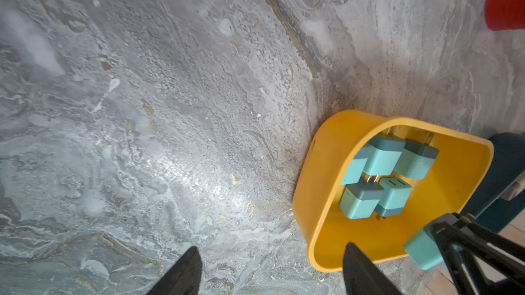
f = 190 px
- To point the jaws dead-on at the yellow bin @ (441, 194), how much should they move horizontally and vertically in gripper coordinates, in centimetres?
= right: 24.1 and down: 9.8
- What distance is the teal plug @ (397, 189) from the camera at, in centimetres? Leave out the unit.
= 25.8
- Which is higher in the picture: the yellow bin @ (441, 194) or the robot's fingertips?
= the yellow bin @ (441, 194)
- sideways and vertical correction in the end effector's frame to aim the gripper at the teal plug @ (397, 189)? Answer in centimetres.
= right: 16.6 and down: 8.1
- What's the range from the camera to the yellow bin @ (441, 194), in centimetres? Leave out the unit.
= 27.5
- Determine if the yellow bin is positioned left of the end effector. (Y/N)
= N
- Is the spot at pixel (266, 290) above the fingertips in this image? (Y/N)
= N
